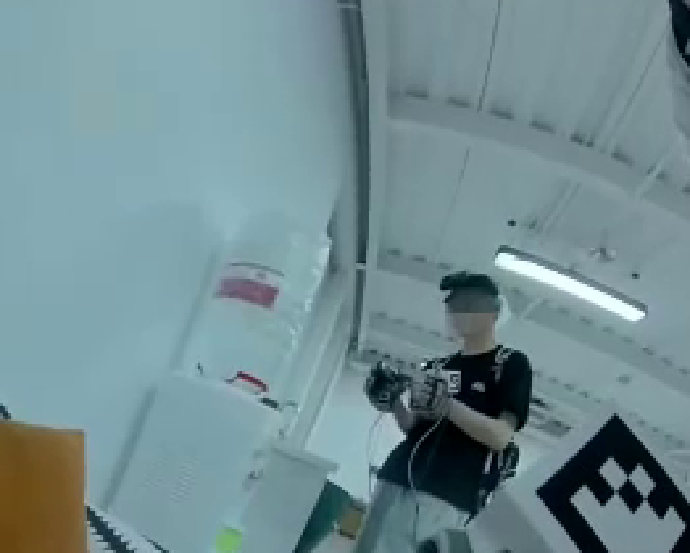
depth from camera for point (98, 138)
63.9 cm
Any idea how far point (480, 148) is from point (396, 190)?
65.4 cm
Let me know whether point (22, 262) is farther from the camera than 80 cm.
No
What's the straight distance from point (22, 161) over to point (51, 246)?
14.8 cm
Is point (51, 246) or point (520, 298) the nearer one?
Point (51, 246)
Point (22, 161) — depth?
48.6 cm
